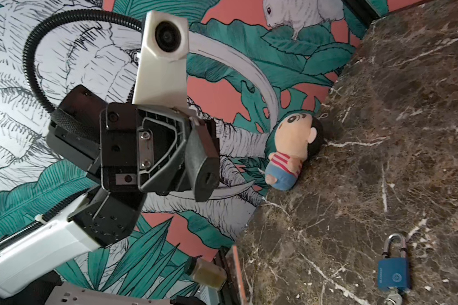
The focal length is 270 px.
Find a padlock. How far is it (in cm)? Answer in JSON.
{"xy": [394, 266], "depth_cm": 33.8}
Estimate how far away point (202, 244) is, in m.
0.819
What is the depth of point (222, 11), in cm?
65.4
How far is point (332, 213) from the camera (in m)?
0.494
